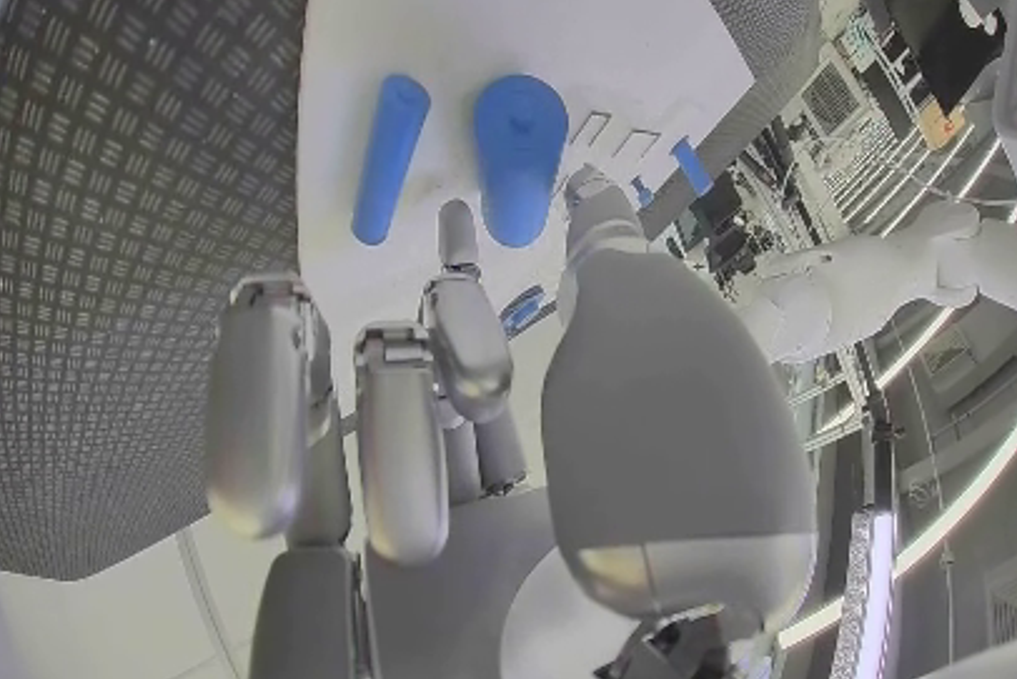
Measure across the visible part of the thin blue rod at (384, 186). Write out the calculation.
Real size ≈ 4.8 cm
Endpoints: (371, 245), (408, 79)
Size in pixels = √((408 − 371)² + (245 − 79)²) = 170 px
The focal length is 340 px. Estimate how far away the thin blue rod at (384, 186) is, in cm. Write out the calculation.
Distance from the camera = focal length × real size / size in pixels = 340 × 4.8 / 170 = 9.6 cm
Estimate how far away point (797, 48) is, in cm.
30.0
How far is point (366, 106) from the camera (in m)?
0.09
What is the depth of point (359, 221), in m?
0.10
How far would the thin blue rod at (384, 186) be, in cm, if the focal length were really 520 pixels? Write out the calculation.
Distance from the camera = focal length × real size / size in pixels = 520 × 4.8 / 170 = 14.7 cm
